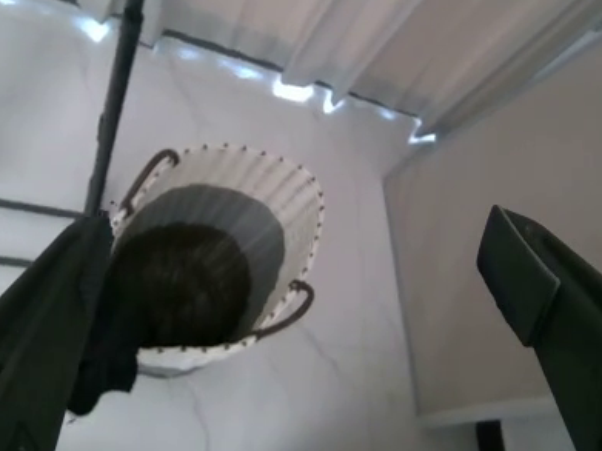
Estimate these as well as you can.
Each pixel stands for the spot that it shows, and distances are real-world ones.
measured distance point (314, 125) to point (45, 76): 0.83 metres
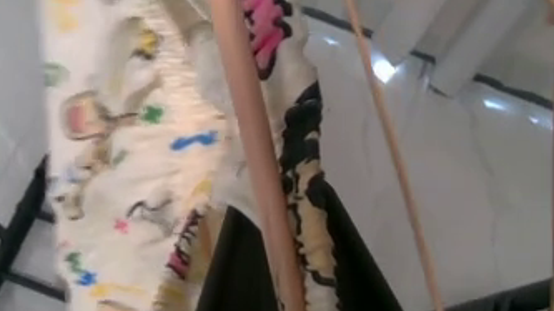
measured distance point (483, 246) to point (408, 37): 0.49 metres
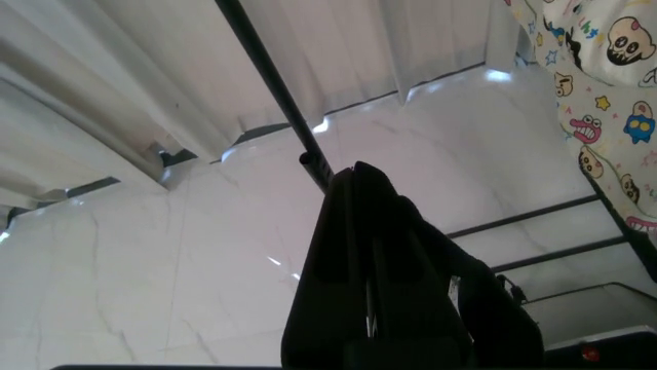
measured distance point (542, 154) to point (455, 54): 0.53 metres
